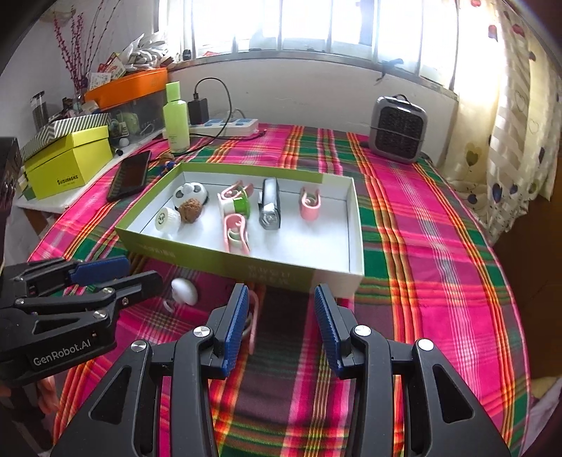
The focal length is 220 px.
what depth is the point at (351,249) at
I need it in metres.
It's about 0.204 m away.
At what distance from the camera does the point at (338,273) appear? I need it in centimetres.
Maybe 15.0 cm.
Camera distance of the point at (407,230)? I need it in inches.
9.3 in, roughly.
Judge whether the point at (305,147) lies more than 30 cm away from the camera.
yes
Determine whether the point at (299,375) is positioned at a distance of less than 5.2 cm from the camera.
no
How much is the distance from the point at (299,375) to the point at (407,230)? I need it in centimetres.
~20.9 cm
